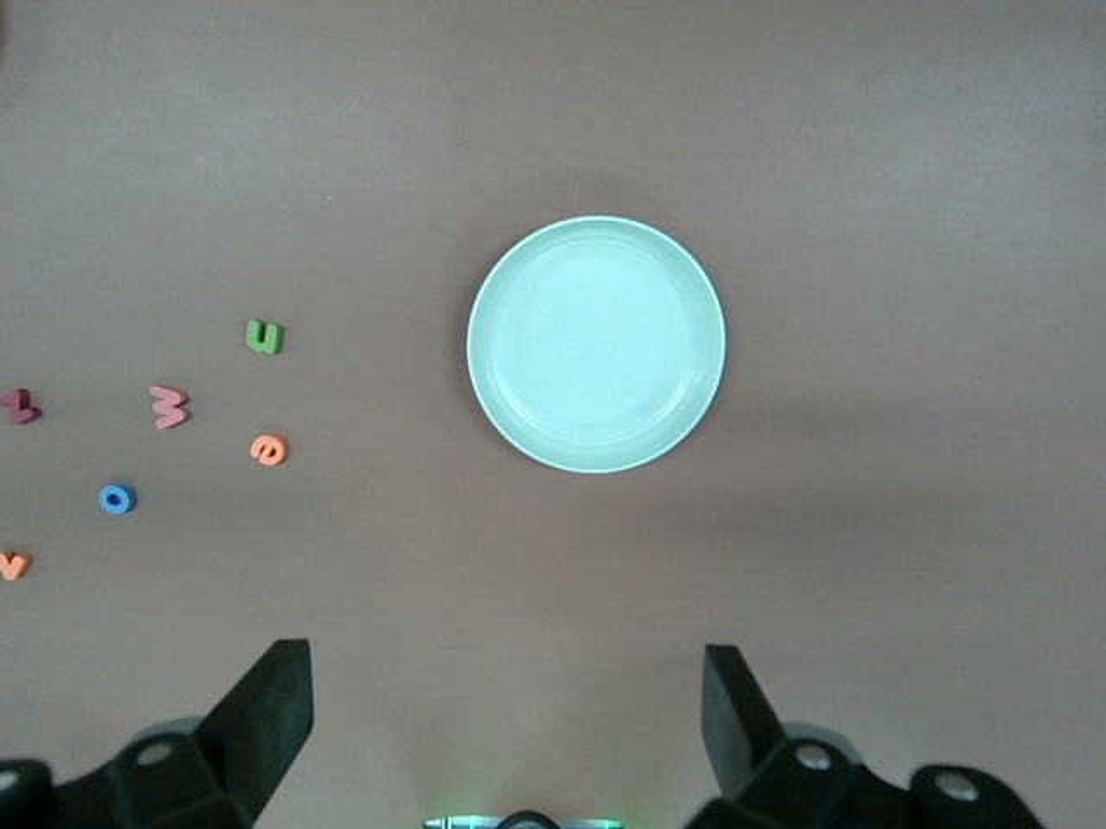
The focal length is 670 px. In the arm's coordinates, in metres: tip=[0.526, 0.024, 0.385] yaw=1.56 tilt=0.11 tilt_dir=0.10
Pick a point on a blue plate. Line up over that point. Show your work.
Blue plate: pixel (597, 329)
Spot straight below the gripper: (533, 386)
Error right in the image: about 0.051 m
Error up in the image: about 0.046 m
Image right, in the arm's axes = (cos(yaw), sin(yaw)) = (cos(1.56), sin(1.56)) = (0.011, 1.000)
Image up, in the arm's axes = (-sin(yaw), cos(yaw)) = (-1.000, 0.011)
Move = error right * image right + error up * image up = 0.051 * (0.011, 1.000) + 0.046 * (-1.000, 0.011) = (-0.045, 0.052) m
New position = tip + move = (0.526, 0.024) + (-0.045, 0.052) = (0.481, 0.076) m
Distance to move = sqrt((-0.045)^2 + 0.052^2) = 0.069 m
Lined up before moving (within 0.02 m)? 0.069 >= 0.02, so no
